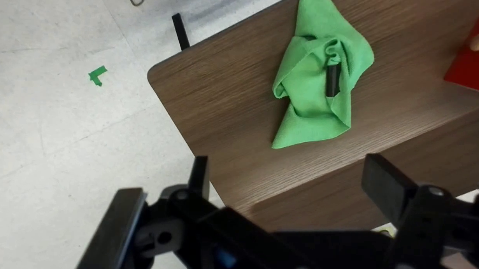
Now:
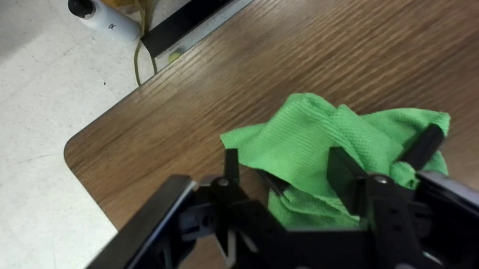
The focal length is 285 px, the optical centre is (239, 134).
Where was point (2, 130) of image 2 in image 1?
out of view
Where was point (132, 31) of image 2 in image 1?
out of view
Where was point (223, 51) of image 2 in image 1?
[247, 32]
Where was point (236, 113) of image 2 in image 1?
[247, 67]
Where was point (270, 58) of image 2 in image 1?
[271, 41]
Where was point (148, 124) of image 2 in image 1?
[198, 66]
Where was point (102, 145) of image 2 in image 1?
[170, 73]
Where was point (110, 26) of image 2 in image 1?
out of view
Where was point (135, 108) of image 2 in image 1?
[193, 56]
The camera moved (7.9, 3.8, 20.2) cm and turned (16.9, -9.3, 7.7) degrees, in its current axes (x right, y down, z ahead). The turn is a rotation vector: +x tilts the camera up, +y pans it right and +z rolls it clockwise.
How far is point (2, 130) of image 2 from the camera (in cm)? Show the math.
Match in image 1: out of view, so can't triangulate
Depth ≈ 100.6 cm
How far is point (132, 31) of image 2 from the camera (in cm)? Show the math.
Match in image 1: out of view, so can't triangulate
Depth ≈ 89.1 cm
